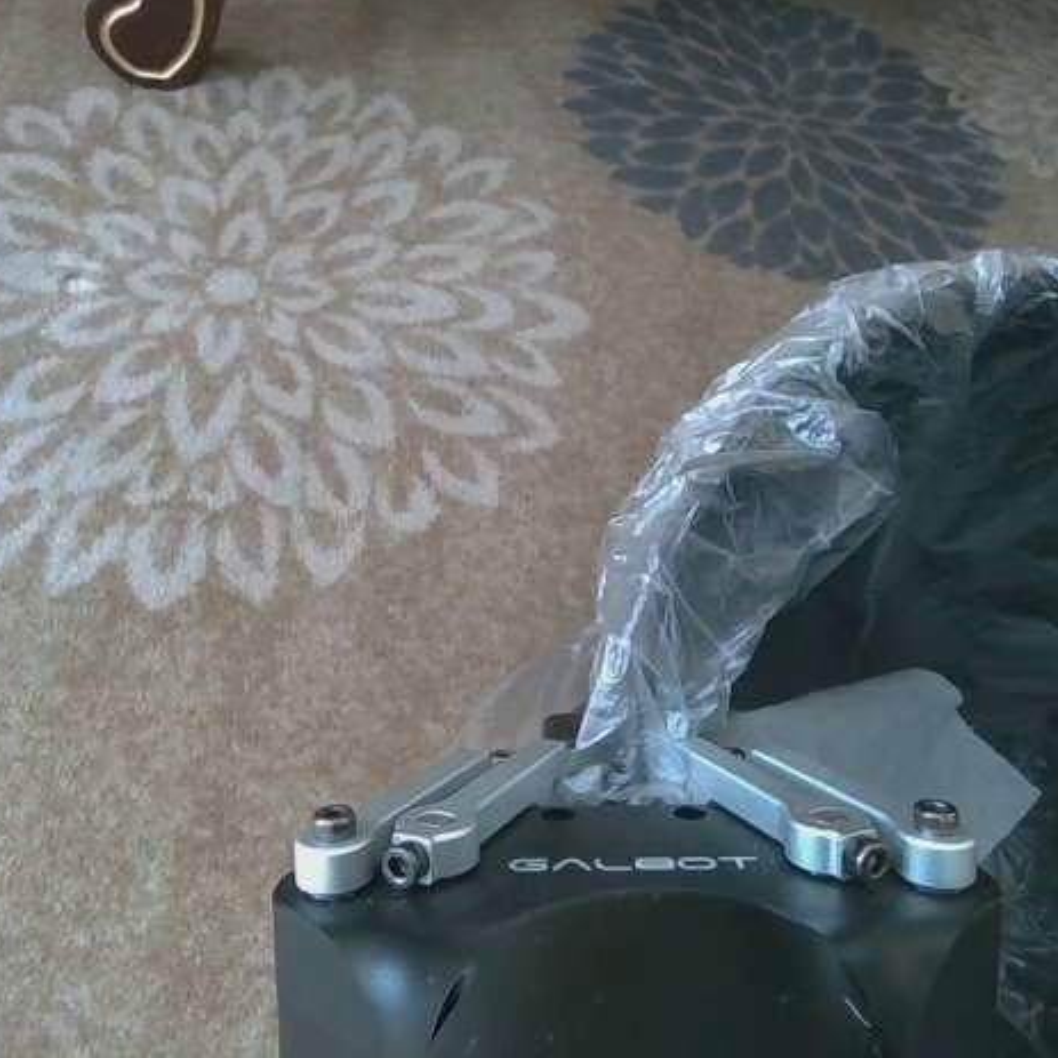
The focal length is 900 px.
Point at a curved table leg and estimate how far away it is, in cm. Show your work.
Location: (154, 12)
Opposite edges: (85, 25), (215, 25)
Apparent size = 215 - 85 = 130 px
Actual size ≈ 8.9 cm
Depth = focal length · actual size / apparent size = 900 · 8.9 / 130 = 61.6 cm
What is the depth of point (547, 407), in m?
0.563
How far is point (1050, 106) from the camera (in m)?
0.828
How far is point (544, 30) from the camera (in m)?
0.761
